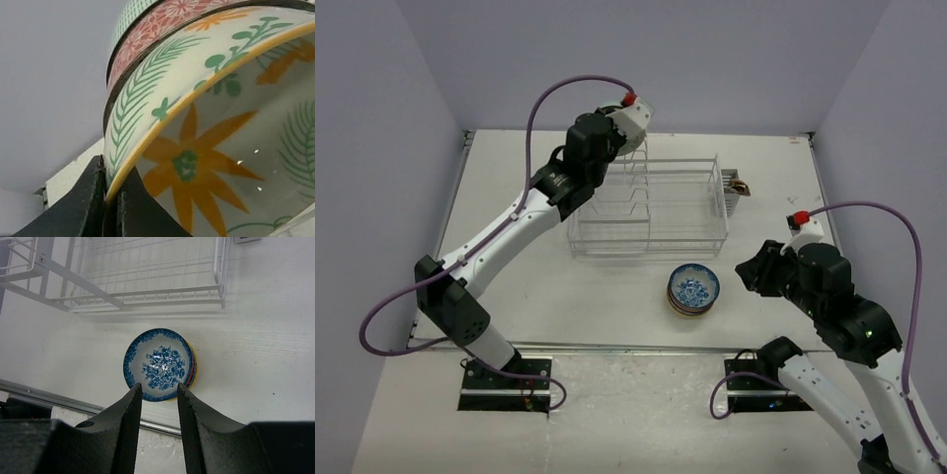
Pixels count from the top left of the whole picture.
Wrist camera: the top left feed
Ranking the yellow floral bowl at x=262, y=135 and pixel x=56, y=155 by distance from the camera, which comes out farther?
pixel x=56, y=155

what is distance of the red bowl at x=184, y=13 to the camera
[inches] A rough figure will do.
6 inches

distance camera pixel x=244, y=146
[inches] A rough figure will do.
8 inches

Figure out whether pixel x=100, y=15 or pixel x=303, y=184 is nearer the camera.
pixel x=303, y=184

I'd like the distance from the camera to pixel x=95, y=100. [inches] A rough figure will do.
25 inches

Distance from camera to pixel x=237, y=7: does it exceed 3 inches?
yes

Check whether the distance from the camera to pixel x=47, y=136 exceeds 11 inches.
yes

